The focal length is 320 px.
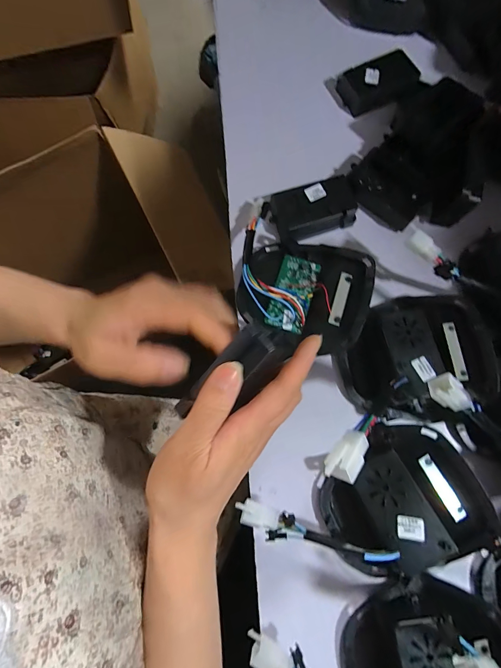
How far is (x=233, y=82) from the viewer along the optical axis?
1.432 ft

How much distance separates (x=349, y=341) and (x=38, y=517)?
0.886 feet

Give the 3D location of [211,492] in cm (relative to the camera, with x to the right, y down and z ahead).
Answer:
(-2.5, 10.1, 20.3)

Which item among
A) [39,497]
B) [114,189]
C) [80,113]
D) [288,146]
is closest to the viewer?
[39,497]

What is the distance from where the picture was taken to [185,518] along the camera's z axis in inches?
7.87

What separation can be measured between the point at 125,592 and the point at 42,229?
3.096 feet

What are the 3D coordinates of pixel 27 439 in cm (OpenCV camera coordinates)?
(-14.9, 7.1, 21.4)

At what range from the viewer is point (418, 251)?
0.981ft

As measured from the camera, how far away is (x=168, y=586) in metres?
0.202

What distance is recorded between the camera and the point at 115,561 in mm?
213

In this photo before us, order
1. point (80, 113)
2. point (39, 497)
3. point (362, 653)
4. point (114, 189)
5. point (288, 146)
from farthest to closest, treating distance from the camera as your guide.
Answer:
point (80, 113)
point (114, 189)
point (288, 146)
point (362, 653)
point (39, 497)

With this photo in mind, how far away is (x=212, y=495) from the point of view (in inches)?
8.06

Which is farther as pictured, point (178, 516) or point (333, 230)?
point (333, 230)

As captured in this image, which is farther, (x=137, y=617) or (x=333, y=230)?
(x=333, y=230)

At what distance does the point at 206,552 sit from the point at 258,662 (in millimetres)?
119

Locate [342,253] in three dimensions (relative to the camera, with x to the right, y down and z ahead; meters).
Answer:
(0.098, -0.086, 0.342)

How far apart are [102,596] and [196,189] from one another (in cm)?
81.9

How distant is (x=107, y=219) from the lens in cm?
86.9

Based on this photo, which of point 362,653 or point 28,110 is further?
point 28,110

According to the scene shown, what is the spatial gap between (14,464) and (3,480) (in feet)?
0.035

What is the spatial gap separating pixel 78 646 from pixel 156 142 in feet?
2.869

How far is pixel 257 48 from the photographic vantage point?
43.3 cm

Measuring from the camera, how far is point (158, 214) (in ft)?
2.773
